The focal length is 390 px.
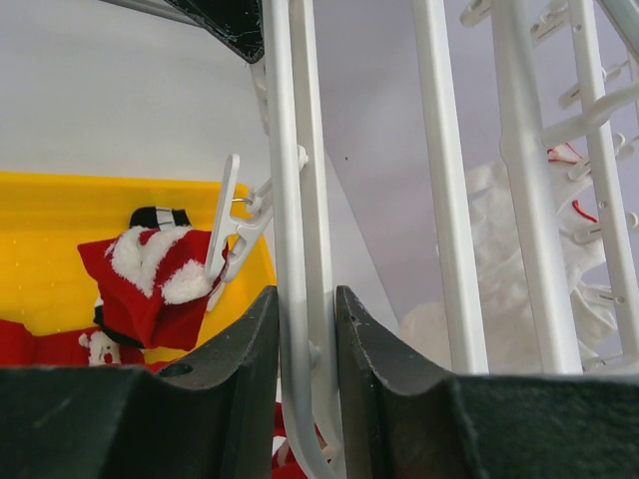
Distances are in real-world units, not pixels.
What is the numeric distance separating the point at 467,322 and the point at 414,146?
1.774ft

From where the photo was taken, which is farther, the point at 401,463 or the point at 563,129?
the point at 563,129

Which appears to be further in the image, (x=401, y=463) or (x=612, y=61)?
(x=612, y=61)

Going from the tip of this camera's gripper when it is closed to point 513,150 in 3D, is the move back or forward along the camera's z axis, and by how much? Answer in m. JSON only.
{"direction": "forward", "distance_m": 0.053}

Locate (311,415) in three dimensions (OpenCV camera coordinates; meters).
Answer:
(-0.003, 0.056, 0.127)

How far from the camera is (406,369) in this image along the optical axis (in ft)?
0.250

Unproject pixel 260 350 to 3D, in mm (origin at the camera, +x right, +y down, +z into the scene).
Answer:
(-13, 24, 88)

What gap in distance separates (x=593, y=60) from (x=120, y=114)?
538 mm

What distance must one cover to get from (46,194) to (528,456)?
478 millimetres

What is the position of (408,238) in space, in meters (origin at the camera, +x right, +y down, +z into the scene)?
(0.158, -0.009, 0.694)

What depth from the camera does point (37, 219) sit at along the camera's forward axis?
0.415m

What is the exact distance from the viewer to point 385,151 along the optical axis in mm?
702

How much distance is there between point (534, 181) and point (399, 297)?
54.7cm

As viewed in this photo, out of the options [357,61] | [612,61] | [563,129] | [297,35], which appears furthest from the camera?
[357,61]

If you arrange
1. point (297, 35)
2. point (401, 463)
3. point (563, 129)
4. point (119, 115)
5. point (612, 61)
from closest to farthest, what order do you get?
point (401, 463)
point (297, 35)
point (563, 129)
point (612, 61)
point (119, 115)

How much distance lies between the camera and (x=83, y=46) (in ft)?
1.766

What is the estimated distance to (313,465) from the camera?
0.125 m

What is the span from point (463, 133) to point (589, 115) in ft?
1.336

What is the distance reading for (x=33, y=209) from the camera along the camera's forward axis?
0.407 m

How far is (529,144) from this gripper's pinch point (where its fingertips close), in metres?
0.139

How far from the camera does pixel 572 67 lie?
0.481 metres

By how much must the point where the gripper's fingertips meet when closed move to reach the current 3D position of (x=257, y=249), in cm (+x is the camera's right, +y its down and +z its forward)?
(-7.9, -1.1, 37.4)

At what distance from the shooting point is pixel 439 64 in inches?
7.12

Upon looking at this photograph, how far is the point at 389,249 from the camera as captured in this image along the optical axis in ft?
2.389

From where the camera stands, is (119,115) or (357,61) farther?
(357,61)

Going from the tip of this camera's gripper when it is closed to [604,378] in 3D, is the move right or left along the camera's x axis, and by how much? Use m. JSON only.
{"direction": "right", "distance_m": 0.029}

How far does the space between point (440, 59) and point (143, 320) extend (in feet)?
0.612
